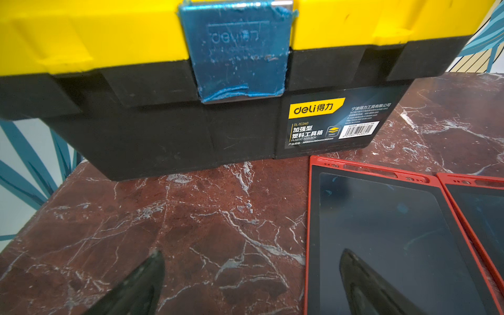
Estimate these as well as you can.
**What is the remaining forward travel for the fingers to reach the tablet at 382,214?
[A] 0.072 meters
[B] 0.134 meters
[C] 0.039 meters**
A

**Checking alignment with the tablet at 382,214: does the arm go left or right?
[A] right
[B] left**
A

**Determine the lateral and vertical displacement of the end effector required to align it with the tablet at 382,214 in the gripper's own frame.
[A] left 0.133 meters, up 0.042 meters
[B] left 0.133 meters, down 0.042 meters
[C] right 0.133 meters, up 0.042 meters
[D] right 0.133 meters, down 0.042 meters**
D

